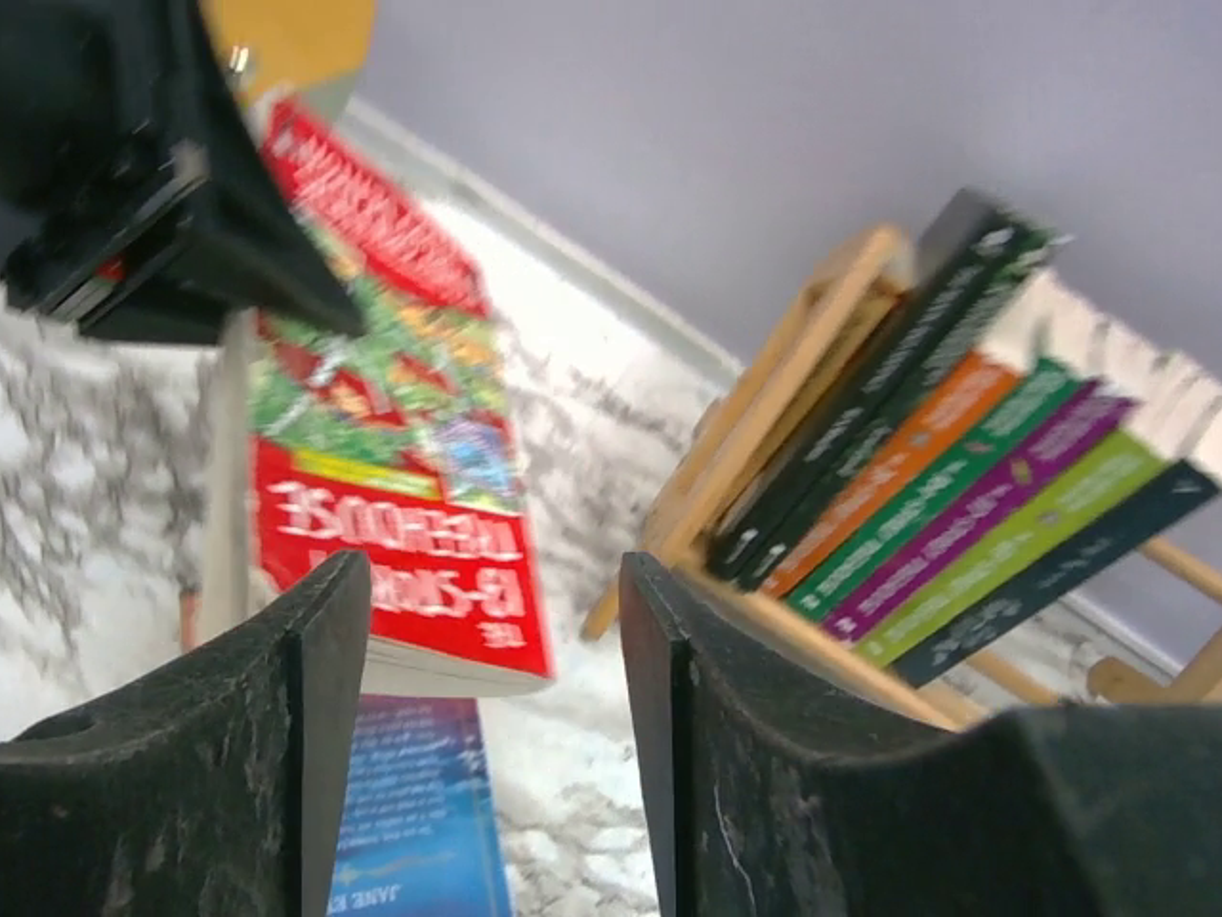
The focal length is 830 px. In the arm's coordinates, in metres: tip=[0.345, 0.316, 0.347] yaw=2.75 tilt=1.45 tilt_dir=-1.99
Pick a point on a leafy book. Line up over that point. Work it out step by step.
Leafy book: pixel (363, 459)
Spot straight below the gripper: (341, 844)
Gap right in the picture ~ -0.021 m (measured parallel to the ground, though from here the point appears right of the landing spot)
Gap up in the picture ~ 0.079 m
Picture right, in the arm's axes = (cos(yaw), sin(yaw)) = (cos(2.75), sin(2.75)) = (-0.924, 0.382)
Picture up, in the arm's axes = (-sin(yaw), cos(yaw)) = (-0.382, -0.924)
Move = gap right * picture right + gap up * picture up = -0.021 * (-0.924, 0.382) + 0.079 * (-0.382, -0.924) = (-0.011, -0.081) m
Goal = tip + move = (0.345, 0.316) + (-0.011, -0.081) = (0.334, 0.235) m
Length of the move = sqrt((-0.011)**2 + (-0.081)**2) = 0.082 m
Lined up already (within 0.02 m)? 0.082 >= 0.02, so no
